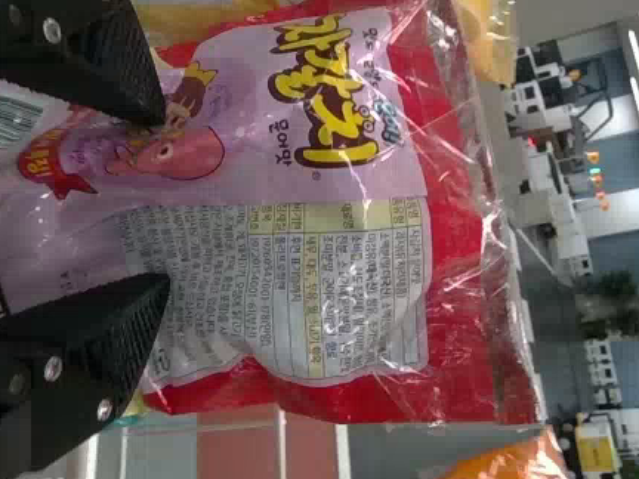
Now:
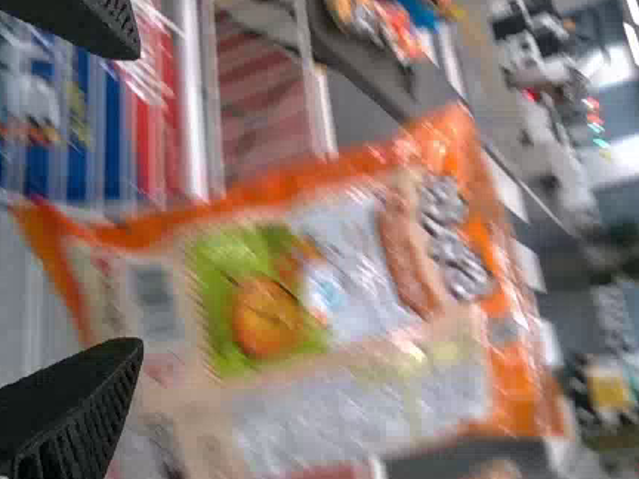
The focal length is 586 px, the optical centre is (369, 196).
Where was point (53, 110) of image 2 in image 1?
out of view
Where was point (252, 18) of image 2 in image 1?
hidden
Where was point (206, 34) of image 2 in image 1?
hidden
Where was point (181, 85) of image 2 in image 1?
hidden
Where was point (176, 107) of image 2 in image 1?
hidden
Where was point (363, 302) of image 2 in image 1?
out of view
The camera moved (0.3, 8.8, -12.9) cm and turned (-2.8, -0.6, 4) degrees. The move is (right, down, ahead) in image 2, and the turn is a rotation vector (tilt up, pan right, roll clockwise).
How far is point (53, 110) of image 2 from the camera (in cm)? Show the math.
Same point in image 1: out of view, so can't triangulate
Depth ≈ 35.9 cm
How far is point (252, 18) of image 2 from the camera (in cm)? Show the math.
Same point in image 1: hidden, so can't triangulate
Depth ≈ 42.5 cm
